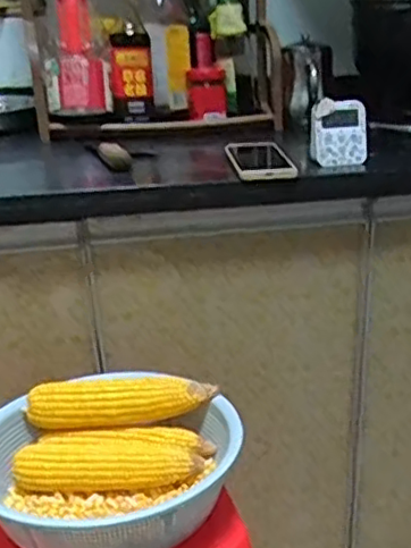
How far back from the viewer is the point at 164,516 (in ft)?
2.127

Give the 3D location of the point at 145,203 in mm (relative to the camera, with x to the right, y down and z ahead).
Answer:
(-75, -88, 904)

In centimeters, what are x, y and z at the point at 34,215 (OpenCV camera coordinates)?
(-21.2, -7.1, 89.8)

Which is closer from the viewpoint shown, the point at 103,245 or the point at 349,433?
the point at 103,245

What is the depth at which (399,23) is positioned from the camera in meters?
1.112

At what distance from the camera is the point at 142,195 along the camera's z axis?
0.895 m

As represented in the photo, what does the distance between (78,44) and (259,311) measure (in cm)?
51.4

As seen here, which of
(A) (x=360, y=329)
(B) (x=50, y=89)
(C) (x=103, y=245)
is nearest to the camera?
(C) (x=103, y=245)

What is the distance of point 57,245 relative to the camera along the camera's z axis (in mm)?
918

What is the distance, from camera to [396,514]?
1193 millimetres

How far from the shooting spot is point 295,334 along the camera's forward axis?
1.025 metres

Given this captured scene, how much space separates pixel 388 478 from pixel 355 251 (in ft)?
1.456

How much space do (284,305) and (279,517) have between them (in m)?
0.415

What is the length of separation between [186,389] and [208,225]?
0.246m

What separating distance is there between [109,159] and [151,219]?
99 mm

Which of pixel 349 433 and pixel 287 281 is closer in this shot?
pixel 287 281

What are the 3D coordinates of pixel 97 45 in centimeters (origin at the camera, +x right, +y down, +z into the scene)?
(-17.1, -36.2, 117.8)

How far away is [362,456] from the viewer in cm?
113.6

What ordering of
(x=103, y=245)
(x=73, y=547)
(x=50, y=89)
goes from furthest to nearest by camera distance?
(x=50, y=89) → (x=103, y=245) → (x=73, y=547)

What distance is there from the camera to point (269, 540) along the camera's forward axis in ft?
3.856

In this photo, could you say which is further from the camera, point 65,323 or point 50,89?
point 50,89

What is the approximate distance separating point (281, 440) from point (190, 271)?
12.97 inches

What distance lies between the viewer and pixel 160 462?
2.502ft
